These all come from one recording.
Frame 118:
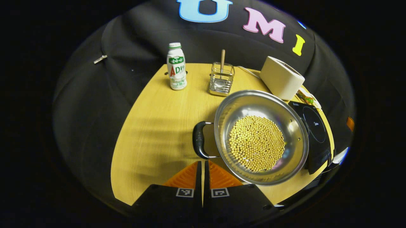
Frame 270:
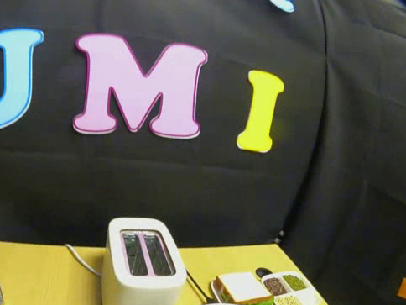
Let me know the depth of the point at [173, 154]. around 802 mm
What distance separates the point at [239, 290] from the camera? around 517 mm
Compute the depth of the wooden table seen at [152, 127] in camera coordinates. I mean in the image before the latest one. around 256 mm
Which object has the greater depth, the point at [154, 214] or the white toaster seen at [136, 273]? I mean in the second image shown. the point at [154, 214]
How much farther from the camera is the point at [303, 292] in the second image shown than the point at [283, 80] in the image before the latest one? 278 mm
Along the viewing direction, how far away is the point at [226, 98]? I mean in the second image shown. around 828 mm
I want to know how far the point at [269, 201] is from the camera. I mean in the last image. around 1032 mm
